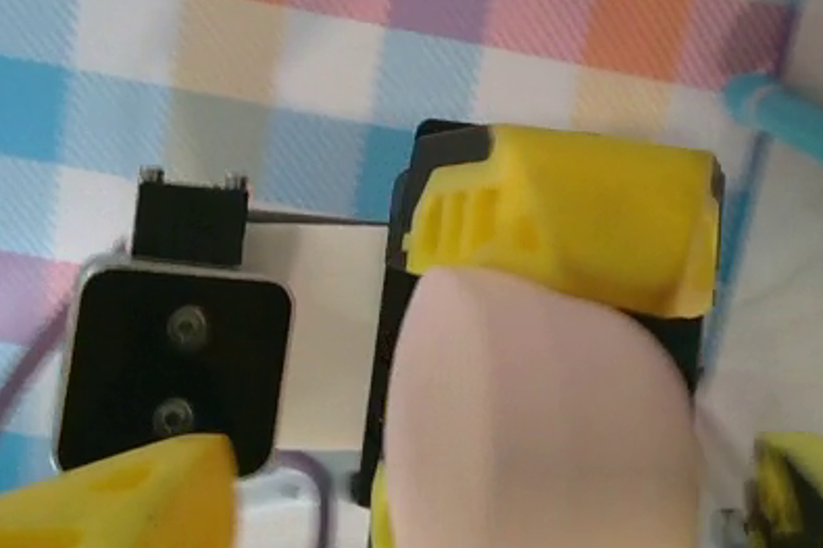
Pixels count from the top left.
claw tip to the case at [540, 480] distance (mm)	19
